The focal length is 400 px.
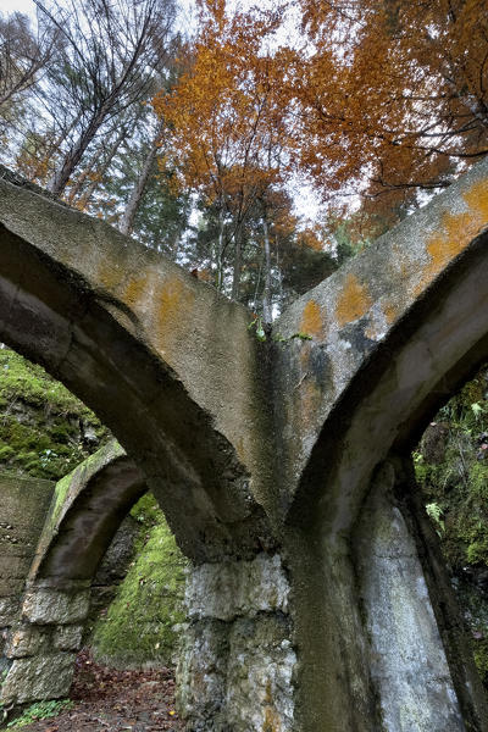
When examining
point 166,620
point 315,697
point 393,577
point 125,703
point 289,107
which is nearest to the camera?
point 315,697

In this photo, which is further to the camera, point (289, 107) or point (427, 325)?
point (289, 107)

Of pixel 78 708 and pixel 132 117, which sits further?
pixel 132 117

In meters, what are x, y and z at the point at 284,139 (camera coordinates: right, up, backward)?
(0.65, 3.60, -6.43)

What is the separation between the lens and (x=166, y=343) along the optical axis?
1.76 m

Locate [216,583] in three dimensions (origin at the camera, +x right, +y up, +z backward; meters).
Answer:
(-0.14, -1.09, -2.02)

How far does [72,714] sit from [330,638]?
4.49m

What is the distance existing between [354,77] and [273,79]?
1.43 m

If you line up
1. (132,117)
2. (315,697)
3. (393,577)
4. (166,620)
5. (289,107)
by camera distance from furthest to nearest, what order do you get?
(132,117)
(289,107)
(166,620)
(393,577)
(315,697)

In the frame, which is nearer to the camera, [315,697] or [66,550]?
[315,697]

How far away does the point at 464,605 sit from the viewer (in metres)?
2.97

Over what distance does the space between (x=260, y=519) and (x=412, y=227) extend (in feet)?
4.75

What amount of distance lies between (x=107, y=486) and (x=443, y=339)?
12.9 feet

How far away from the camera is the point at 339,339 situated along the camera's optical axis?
189 cm

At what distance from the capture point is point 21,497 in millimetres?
5293

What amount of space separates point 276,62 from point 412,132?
9.43 feet

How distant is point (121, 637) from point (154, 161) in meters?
10.6

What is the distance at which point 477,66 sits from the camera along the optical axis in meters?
4.94

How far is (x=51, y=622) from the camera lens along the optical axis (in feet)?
15.7

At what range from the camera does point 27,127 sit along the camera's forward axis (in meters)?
5.82

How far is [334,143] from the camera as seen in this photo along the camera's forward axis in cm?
605

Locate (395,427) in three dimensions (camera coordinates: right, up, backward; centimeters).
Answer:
(75, -31, -200)

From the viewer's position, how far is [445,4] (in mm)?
5027
